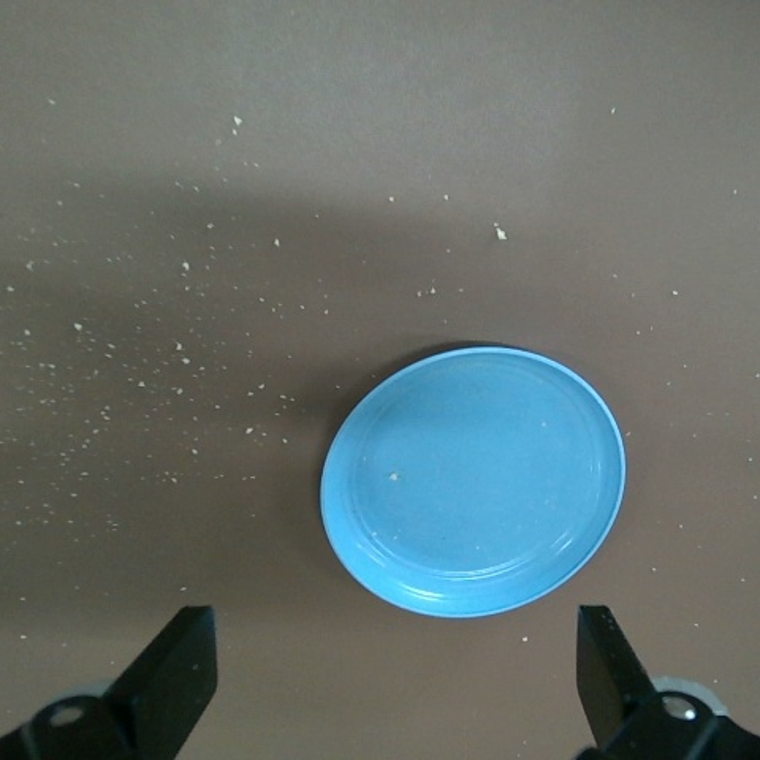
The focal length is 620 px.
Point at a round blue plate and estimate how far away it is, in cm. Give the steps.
Position in the image: (475, 471)
Edge pixels: (336, 550), (610, 413)
Size in pixels = √((610 − 336)² + (550 − 413)²) = 306 px
True size ≈ 19.6 cm
Distance = focal length × true size ÷ size in pixels = 620 × 19.6 ÷ 306 = 39.7 cm
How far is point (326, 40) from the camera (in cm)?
30.9
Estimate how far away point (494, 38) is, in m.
0.321
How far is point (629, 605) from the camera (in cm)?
48.1
